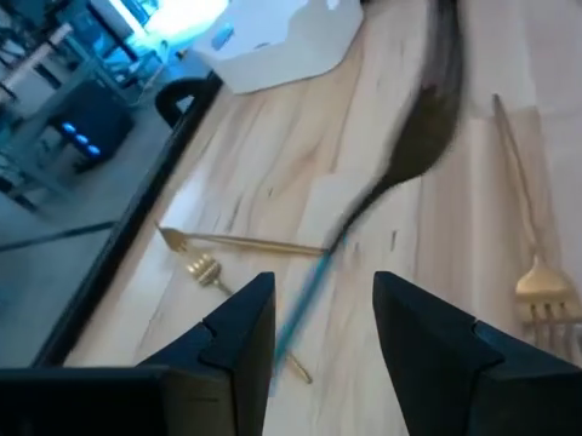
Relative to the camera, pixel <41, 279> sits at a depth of 251.7 cm.
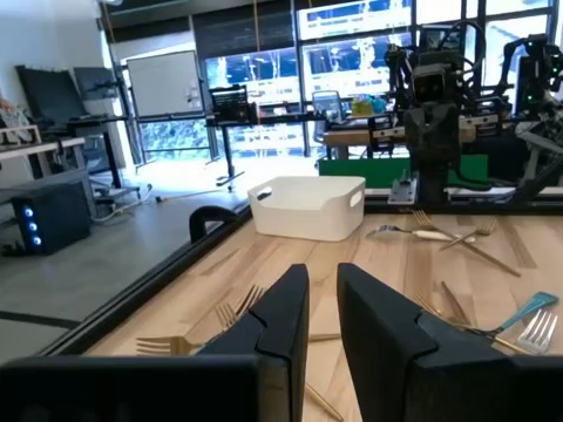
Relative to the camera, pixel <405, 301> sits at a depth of 8.0 cm.
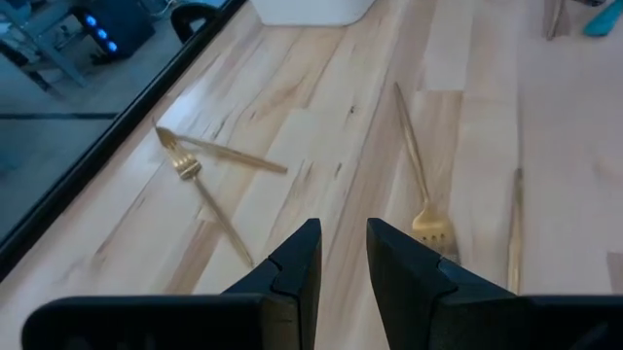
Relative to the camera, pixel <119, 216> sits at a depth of 33.0 cm.
